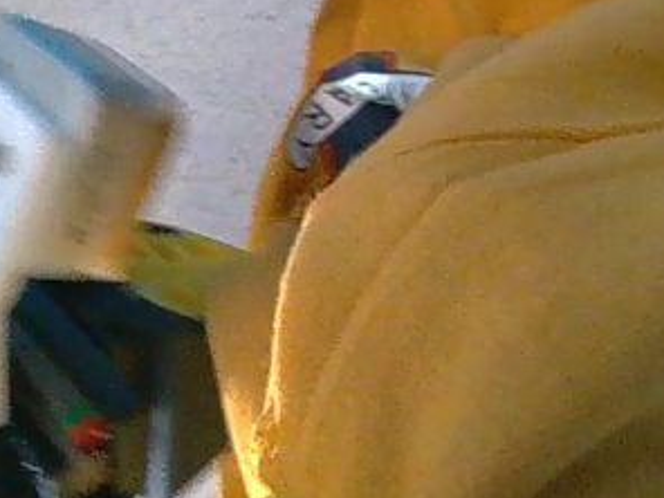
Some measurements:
Pixel [113, 236] is at a depth of 17.3 cm.
Pixel [151, 319] is at a depth of 20.8 cm.
Pixel [77, 458] is at a depth of 17.7 cm.
Pixel [218, 205] is at a depth of 44.5 cm.
